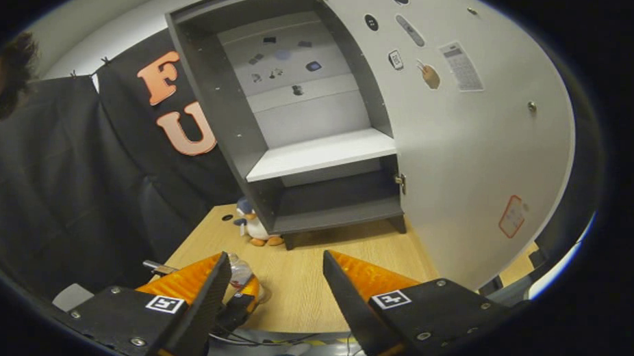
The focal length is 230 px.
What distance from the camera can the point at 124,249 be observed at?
0.920 metres

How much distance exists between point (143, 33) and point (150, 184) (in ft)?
3.482

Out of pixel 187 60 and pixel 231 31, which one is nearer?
pixel 187 60

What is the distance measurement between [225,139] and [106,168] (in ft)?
3.228

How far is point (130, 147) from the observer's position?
2.848 ft

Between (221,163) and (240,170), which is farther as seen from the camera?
(221,163)

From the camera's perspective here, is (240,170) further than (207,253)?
No

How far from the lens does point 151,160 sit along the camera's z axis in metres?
0.947

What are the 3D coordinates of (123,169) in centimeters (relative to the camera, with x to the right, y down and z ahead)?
(-104.7, -5.0, 84.6)

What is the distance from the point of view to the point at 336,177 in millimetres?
905

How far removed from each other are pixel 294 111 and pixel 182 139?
2.134ft

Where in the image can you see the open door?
[468, 147]

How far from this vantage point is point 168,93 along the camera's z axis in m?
0.856

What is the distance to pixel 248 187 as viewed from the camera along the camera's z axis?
553mm

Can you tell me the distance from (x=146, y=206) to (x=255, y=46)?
112.4cm

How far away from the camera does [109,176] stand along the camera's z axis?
80.7cm

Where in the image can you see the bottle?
(240, 272)

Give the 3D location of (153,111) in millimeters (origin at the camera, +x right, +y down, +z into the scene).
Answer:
(-844, -411, 861)

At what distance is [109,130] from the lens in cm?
74.0

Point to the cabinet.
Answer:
[311,154]
